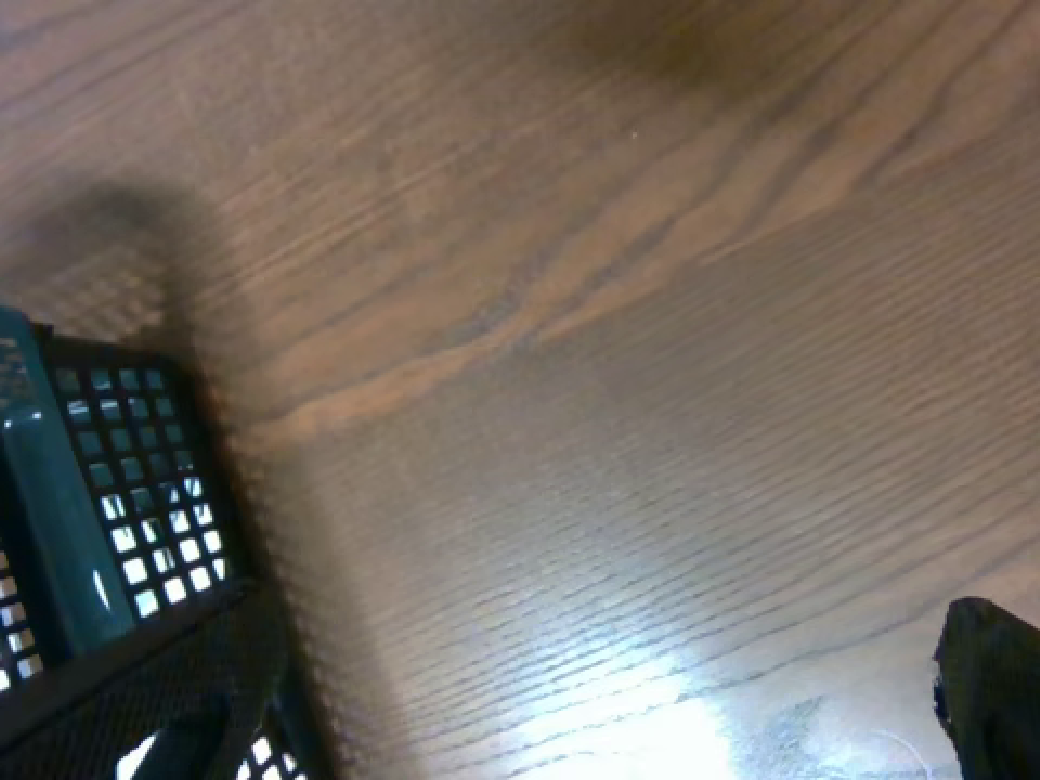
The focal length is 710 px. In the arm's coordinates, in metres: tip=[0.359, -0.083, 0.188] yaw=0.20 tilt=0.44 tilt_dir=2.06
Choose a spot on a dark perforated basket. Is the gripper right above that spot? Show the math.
Dark perforated basket: pixel (44, 419)
Going straight down, the gripper lands at: (670, 466)
Error right in the image ≈ -0.210 m
Error up in the image ≈ 0.021 m
Image right, in the arm's axes = (cos(yaw), sin(yaw)) = (cos(0.20), sin(0.20)) = (0.980, 0.199)
Image up, in the arm's axes = (-sin(yaw), cos(yaw)) = (-0.199, 0.980)
Move = error right × image right + error up × image up = -0.210 × (0.980, 0.199) + 0.021 × (-0.199, 0.980) = (-0.210, -0.021) m
Target = tip + move = (0.359, -0.083) + (-0.210, -0.021) = (0.149, -0.104) m
Distance to move = √((-0.210)² + (-0.021)²) = 0.211 m
Lined up (within 0.02 m)? 0.211 ≥ 0.02, so no
